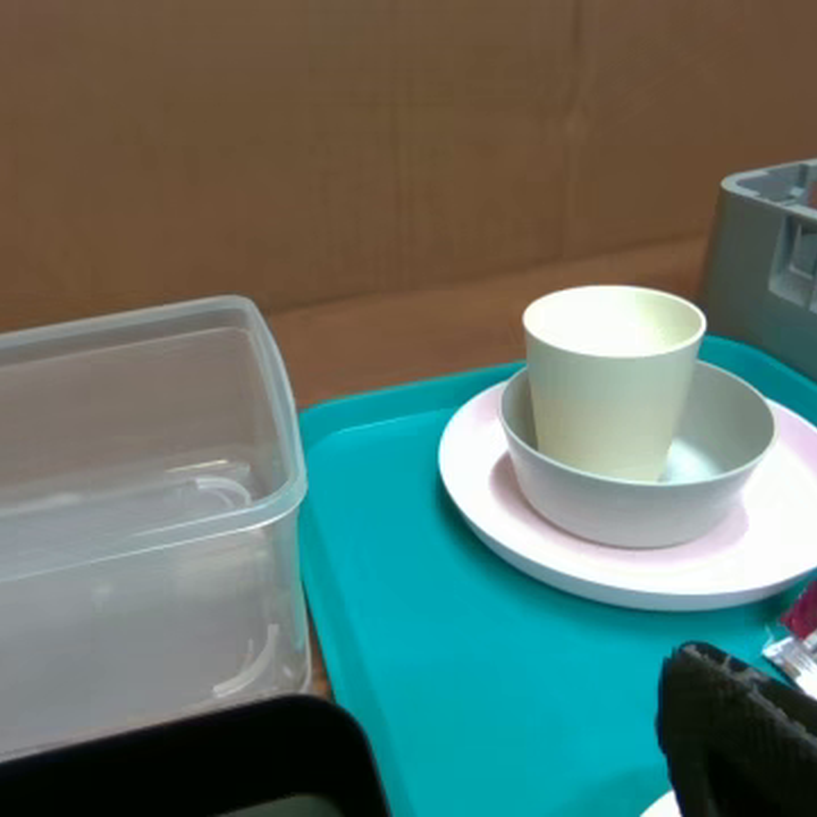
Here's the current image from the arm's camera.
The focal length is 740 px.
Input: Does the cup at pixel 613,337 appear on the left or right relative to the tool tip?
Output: right
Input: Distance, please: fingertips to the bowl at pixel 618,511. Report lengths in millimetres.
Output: 253 millimetres
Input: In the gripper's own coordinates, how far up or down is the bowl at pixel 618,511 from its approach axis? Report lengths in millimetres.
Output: down 104 millimetres
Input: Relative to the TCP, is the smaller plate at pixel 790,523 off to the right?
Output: yes
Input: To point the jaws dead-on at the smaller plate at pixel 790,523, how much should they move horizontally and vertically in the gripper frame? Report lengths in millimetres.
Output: right 212 millimetres, down 114 millimetres
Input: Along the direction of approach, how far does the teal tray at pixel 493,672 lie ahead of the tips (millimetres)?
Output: 142 millimetres
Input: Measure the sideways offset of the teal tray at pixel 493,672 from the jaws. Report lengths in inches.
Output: right 2.8 inches
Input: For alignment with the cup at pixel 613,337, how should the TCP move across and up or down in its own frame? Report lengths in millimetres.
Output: right 139 millimetres, down 46 millimetres
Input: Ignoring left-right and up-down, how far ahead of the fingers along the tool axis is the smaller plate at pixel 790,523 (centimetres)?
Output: 19.7 centimetres
